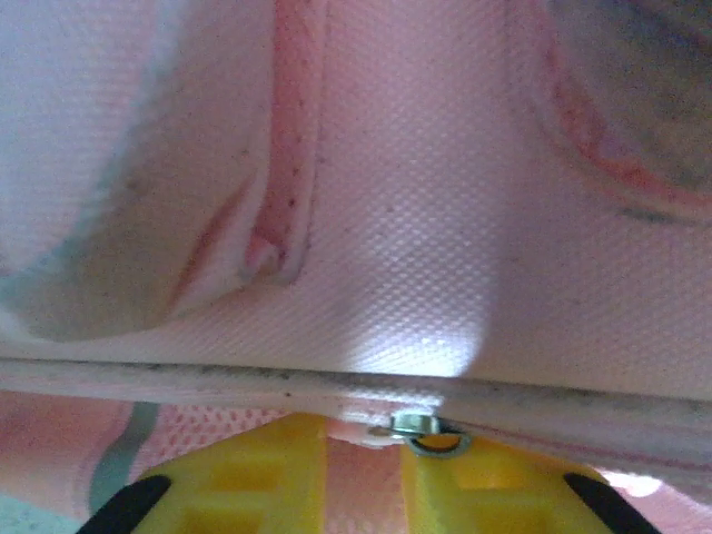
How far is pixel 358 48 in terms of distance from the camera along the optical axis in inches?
2.53

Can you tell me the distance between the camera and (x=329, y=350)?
7.1 centimetres

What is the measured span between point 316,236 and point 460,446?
0.04 m

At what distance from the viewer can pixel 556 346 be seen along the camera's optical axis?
0.06m

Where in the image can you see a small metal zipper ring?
(422, 429)

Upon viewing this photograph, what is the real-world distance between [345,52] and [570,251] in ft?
0.14

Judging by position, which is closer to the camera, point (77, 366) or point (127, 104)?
point (127, 104)

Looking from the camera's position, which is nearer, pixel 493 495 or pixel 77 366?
pixel 493 495

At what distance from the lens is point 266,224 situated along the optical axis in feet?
0.22

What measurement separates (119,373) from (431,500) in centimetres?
6.0

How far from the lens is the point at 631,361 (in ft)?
0.20

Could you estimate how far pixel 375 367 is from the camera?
7.0 cm

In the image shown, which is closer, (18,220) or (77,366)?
(18,220)

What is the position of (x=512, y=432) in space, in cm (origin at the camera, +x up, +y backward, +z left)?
(-2.4, -6.6, -2.3)

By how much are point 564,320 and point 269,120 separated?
53 mm

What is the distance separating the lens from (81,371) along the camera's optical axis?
8.2cm

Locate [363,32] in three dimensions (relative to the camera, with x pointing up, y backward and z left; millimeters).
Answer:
(35, -64, -1)

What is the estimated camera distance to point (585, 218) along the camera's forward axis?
2.39 inches
